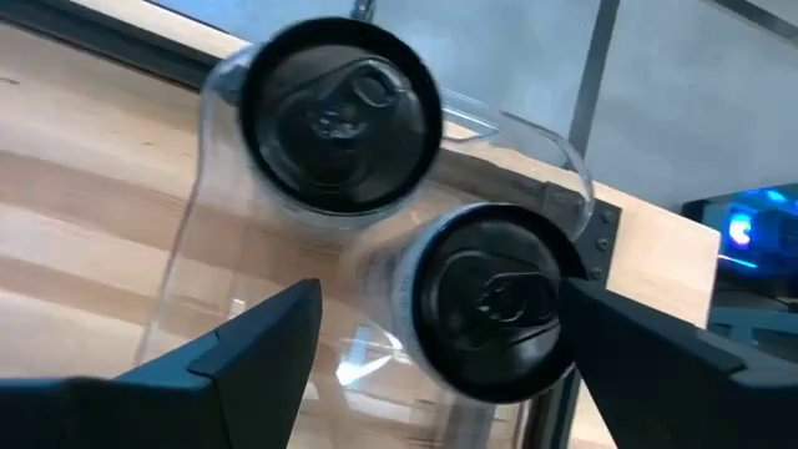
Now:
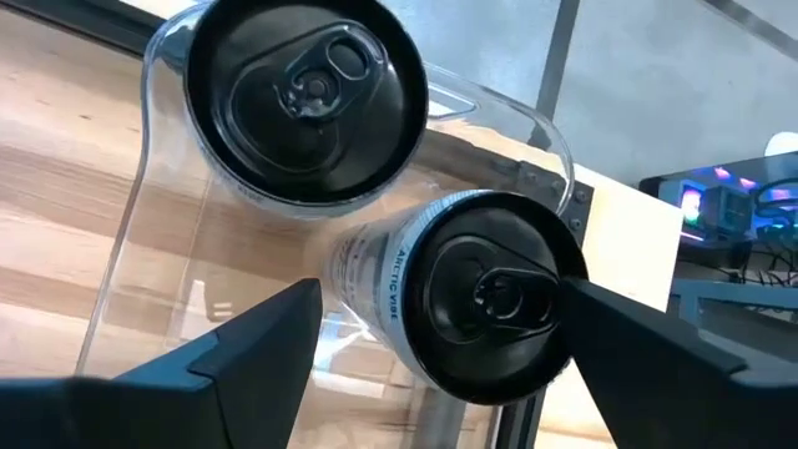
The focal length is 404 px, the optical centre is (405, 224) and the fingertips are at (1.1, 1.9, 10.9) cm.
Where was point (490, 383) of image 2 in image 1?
[502, 383]
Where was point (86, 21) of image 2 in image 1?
[153, 62]
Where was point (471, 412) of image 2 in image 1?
[498, 432]
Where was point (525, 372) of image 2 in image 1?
[534, 372]
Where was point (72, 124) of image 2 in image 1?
[139, 150]
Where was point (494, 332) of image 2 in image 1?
[500, 335]
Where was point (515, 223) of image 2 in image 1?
[519, 233]
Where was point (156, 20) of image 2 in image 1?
[213, 59]
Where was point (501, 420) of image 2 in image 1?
[527, 438]
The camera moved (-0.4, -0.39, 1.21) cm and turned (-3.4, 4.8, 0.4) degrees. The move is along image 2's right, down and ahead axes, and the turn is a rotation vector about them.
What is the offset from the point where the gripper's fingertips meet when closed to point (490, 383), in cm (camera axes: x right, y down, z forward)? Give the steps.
Same point in image 1: (502, 383)
Lens distortion: small
Corrected for the turn = (502, 383) rotated by (3.4, -4.8, -0.4) degrees = (466, 353)
Disparity in y = 353 - 383 = -30 px
Pixels from centre = 353 - 224 = 129 px
Depth = (focal length * move down - pixels from centre * move ahead) / disparity = (404 * (-0.39) - 129 * 1.21) / (-30) = (-157.56 - 156.09) / (-30) = -313.65 / (-30) = 10.5 cm
Right of the camera = (x - centre x) * depth / focal length = (490 - 405) * 10.5 / 404 = 2.2 cm
Down from the camera = (y - centre y) * depth / focal length = (383 - 224) * 10.5 / 404 = 4.1 cm
Offset = (right, down, depth) - fingertips = (2.2, 4.1, 10.5) - (1.1, 1.9, 10.9) = (1.1, 2.2, -0.4) cm
Between the fingers? no
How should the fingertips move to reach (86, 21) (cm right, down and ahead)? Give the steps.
Same point in image 1: (153, 62)
Lens distortion: small
Corrected for the turn = (153, 62) rotated by (3.4, -4.8, -0.4) degrees = (94, 25)
Disparity in x = 94 - 86 = 8 px, too small to triangulate
Estimated depth ~ 20.8 cm
Right of the camera ~ -16.7 cm
Down from the camera ~ -10.6 cm
Offset = (right, down, depth) - fingertips = (-16.7, -10.6, 20.8) - (1.1, 1.9, 10.9) = (-17.8, -12.5, 9.9) cm
Between the fingers? no
